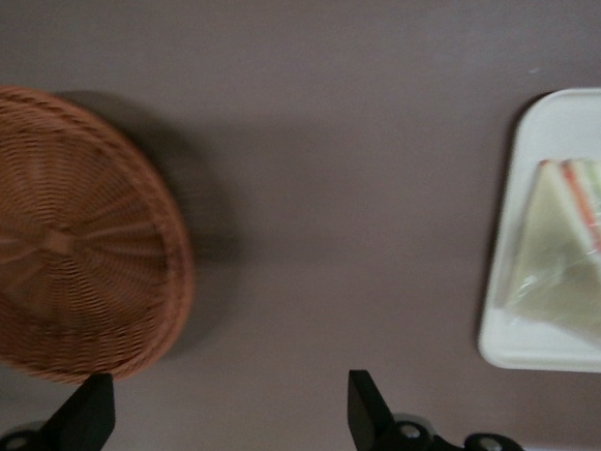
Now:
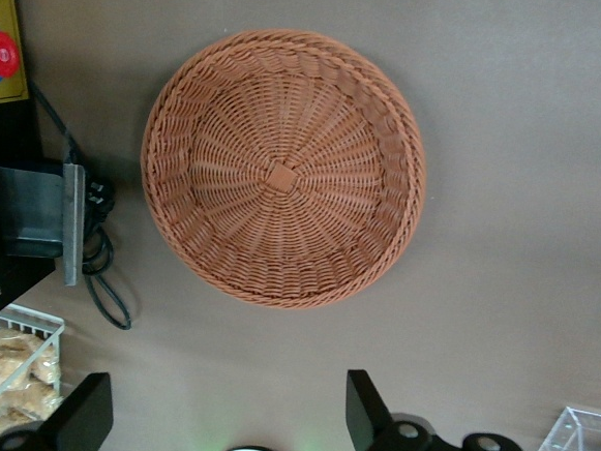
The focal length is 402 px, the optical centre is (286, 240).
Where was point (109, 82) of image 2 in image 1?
out of view
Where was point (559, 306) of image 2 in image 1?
[406, 333]
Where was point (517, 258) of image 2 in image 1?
[341, 286]
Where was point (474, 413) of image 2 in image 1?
out of view
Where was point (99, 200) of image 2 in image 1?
out of view
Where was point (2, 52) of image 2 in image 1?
out of view
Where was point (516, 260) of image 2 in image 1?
[340, 289]
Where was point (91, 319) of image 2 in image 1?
out of view
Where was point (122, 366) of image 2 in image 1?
out of view
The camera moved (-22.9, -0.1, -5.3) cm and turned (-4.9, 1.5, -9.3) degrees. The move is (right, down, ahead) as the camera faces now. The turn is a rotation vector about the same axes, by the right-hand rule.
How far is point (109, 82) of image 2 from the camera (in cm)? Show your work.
In image 1: out of view, so can't triangulate
Estimated depth ≈ 44.6 cm
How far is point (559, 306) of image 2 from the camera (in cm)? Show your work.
In image 1: (406, 333)
Lens distortion: small
Corrected for the turn = (406, 333) rotated by (4.9, -1.5, 9.3) degrees = (379, 314)
Disparity in x = 379 − 559 = -180 px
Pixels from centre = 379 − 286 = 93 px
Depth = (focal length × move right − pixels from centre × move ahead) ÷ disparity = (402 × (-22.9) − 93 × (-5.3)) ÷ (-180) = (-9205.8 − (-492.9)) ÷ (-180) = -8712.9 ÷ (-180) = 48.4 cm
